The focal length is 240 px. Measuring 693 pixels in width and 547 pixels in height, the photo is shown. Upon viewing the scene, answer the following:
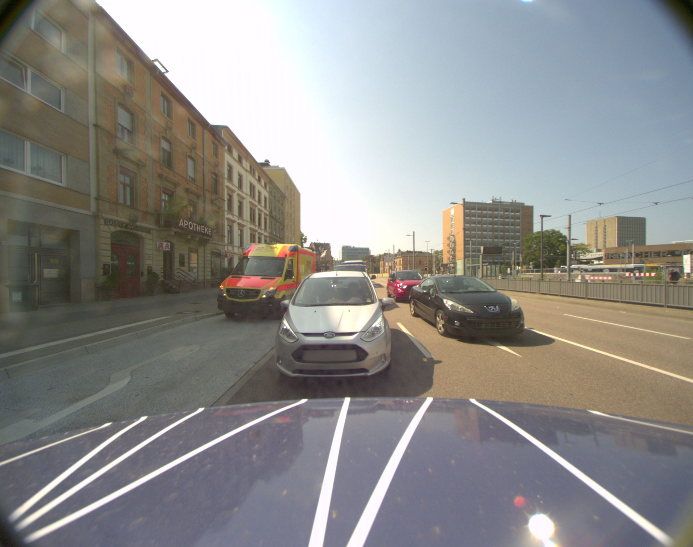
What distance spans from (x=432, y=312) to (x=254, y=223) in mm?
32392

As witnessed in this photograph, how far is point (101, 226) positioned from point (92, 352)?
1242cm

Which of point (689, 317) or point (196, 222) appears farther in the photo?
point (196, 222)

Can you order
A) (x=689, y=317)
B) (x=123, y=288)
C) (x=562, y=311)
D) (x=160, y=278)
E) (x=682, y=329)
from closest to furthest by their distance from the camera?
1. (x=682, y=329)
2. (x=689, y=317)
3. (x=562, y=311)
4. (x=123, y=288)
5. (x=160, y=278)

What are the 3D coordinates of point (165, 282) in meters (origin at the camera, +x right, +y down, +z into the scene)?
(-12.77, 0.41, 17.06)

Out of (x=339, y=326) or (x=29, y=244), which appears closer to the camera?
(x=339, y=326)

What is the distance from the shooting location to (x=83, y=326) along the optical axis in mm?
7207

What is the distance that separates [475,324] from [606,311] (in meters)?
9.45

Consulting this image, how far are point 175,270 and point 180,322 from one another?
14.0m

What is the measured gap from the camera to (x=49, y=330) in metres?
6.57

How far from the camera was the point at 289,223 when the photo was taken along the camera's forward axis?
52270 millimetres

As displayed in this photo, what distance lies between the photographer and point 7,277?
9525 mm

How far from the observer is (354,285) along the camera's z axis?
14.9 feet

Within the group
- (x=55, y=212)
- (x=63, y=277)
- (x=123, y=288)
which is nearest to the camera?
(x=55, y=212)

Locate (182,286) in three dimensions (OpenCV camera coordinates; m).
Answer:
(-12.22, 0.80, 17.96)

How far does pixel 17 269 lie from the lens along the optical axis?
33.3ft

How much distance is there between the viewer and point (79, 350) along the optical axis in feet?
15.3

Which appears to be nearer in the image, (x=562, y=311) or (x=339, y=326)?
(x=339, y=326)

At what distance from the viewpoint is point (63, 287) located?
11783 millimetres

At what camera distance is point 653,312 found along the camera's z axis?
28.7 ft

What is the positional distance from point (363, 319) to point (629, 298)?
492 inches

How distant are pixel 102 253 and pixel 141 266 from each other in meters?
2.64

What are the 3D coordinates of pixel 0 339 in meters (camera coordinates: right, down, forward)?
(-8.18, 1.48, 5.73)
